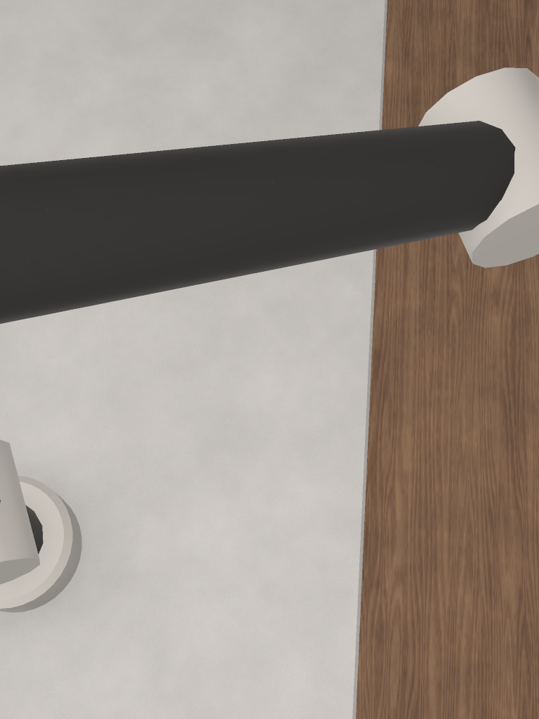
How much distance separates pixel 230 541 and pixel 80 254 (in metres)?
0.327

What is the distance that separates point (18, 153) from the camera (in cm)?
63.7

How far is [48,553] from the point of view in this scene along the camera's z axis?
51.2cm

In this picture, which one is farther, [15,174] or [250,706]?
[250,706]

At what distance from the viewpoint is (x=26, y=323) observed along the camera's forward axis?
59.5 cm

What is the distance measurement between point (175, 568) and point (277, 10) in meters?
0.402

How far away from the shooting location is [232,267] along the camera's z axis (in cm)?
29.2

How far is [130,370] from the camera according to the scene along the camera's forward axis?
0.584 metres

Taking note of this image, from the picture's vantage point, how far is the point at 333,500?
55.6 cm

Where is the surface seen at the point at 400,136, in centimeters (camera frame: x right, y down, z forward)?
(4.7, -8.0, 33.4)

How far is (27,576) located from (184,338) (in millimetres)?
174

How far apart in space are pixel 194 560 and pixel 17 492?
132 mm

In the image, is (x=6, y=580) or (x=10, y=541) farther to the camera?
(x=6, y=580)

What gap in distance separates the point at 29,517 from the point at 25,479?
0.042 m

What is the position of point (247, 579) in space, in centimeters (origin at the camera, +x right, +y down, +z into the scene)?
(-1.3, 12.8, 54.1)

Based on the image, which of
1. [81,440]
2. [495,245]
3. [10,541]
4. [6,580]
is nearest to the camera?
[495,245]

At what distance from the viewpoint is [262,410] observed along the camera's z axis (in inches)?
22.65

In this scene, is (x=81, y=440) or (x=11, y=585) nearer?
(x=11, y=585)

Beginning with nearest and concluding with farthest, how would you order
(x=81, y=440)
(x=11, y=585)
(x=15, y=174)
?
(x=15, y=174) < (x=11, y=585) < (x=81, y=440)

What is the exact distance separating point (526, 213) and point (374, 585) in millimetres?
1069

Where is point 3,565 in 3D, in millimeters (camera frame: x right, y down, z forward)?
(-123, 96, 432)

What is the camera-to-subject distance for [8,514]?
43.8 cm

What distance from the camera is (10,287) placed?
0.243 metres
